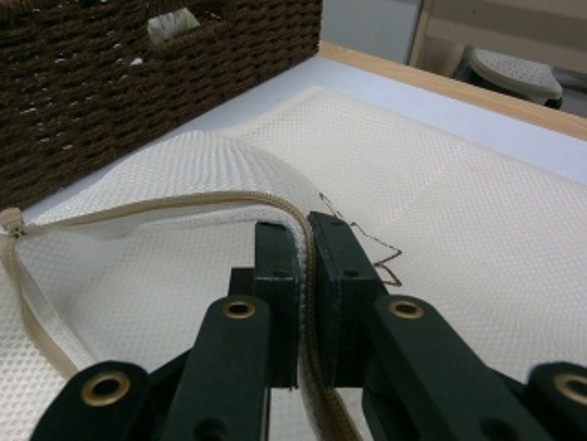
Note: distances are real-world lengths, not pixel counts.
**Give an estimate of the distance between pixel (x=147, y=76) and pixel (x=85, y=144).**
2.6 in

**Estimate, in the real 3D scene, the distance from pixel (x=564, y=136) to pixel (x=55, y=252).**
15.1 in

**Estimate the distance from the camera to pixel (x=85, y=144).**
10.6 in

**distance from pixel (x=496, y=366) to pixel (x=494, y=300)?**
1.5 in

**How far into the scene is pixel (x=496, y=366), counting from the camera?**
7.5 in

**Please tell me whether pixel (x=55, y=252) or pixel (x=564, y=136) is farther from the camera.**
Pixel (x=564, y=136)

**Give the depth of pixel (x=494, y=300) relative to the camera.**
8.6 in

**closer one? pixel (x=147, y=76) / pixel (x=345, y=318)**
Pixel (x=345, y=318)

